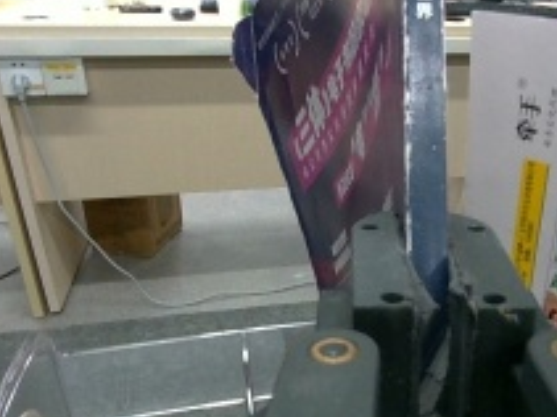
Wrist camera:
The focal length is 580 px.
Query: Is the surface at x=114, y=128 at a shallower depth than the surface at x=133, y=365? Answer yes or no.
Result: No.
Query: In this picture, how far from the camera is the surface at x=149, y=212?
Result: 1.8 m.
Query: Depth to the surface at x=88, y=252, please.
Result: 1.9 m.
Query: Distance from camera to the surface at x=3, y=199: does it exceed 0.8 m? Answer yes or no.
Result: Yes.
